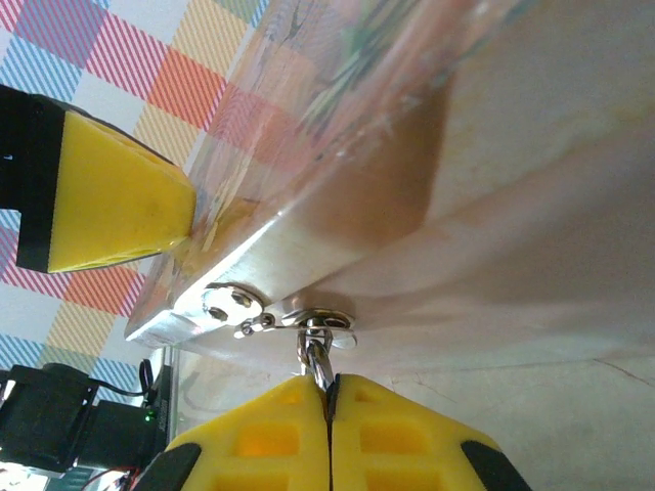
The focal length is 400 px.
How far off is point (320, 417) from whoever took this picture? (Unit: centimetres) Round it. Its depth is about 7 centimetres.
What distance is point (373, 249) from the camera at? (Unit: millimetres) I'd estimate 60 millimetres.
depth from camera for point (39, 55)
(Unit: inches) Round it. Roughly 22 inches from the viewpoint.
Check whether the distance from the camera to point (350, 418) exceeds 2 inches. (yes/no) yes
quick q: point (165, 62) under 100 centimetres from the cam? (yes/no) yes
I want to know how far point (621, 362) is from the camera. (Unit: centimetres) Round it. Looks like 8 centimetres.
